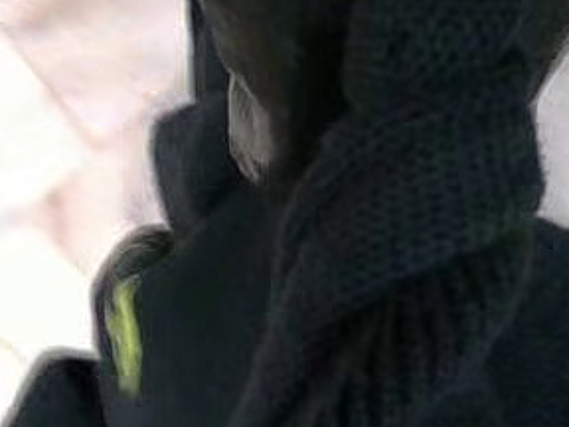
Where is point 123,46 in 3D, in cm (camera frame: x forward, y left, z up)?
(85.4, 16.9, 17.6)

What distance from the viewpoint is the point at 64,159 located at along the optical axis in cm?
88.9

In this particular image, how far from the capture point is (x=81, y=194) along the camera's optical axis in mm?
894

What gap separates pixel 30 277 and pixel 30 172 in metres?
0.121

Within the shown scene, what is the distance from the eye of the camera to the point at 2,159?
900mm

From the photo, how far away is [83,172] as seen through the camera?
0.889 metres

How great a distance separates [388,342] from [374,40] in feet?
0.070

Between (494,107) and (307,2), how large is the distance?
0.053 ft

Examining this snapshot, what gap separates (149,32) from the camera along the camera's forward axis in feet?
2.775

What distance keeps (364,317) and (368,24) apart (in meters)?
0.021

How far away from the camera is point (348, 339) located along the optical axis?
0.058m

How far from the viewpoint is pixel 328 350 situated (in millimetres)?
59

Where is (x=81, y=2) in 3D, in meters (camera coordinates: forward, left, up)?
(0.852, 0.212, 0.221)

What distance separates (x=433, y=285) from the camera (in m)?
0.055

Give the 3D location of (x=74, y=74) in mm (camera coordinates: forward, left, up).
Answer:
(869, 225, 149)

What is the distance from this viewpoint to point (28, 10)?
2.833ft
